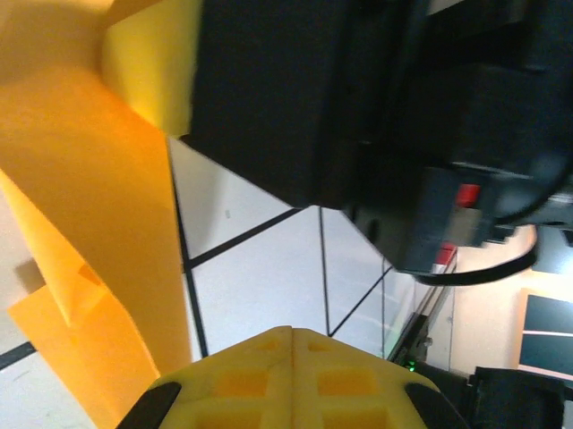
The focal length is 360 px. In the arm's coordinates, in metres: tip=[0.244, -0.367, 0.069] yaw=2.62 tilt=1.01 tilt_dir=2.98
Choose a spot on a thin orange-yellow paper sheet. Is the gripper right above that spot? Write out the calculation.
Thin orange-yellow paper sheet: pixel (86, 176)
Where the gripper would land: (160, 300)
Offset right in the image ≈ -0.021 m
Offset up in the image ≈ 0.044 m
Image right, in the arm's axes = (cos(yaw), sin(yaw)) = (cos(2.62), sin(2.62)) = (-0.867, 0.498)
Image up, in the arm's axes = (-sin(yaw), cos(yaw)) = (-0.498, -0.867)
Move = offset right · image right + offset up · image up = -0.021 · (-0.867, 0.498) + 0.044 · (-0.498, -0.867) = (-0.004, -0.049) m
Goal = tip + move = (0.244, -0.367) + (-0.004, -0.049) = (0.240, -0.416) m
Distance to move = √((-0.004)² + (-0.049)²) = 0.049 m
Lined up (within 0.02 m)? 0.049 ≥ 0.02, so no
